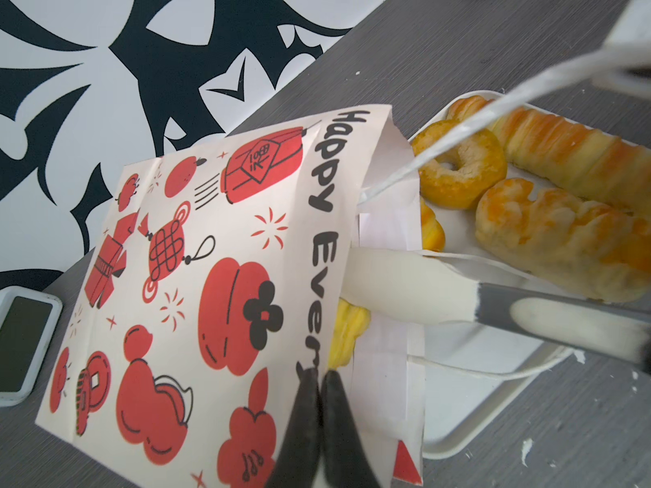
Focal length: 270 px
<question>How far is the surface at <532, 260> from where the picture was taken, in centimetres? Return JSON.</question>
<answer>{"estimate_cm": 21.3}</answer>
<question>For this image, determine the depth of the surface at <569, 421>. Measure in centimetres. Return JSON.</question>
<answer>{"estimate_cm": 19.5}</answer>
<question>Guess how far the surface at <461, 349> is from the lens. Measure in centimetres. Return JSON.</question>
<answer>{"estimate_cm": 22.9}</answer>
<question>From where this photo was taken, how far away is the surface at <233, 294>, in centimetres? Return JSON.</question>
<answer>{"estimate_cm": 12.9}</answer>
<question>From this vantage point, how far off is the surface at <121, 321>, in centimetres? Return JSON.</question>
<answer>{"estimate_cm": 17.2}</answer>
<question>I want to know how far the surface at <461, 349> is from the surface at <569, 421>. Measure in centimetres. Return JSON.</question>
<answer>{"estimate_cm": 7.3}</answer>
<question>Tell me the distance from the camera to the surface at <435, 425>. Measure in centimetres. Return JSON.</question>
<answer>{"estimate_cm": 21.4}</answer>
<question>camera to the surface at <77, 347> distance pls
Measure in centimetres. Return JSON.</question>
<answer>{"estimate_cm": 19.3}</answer>
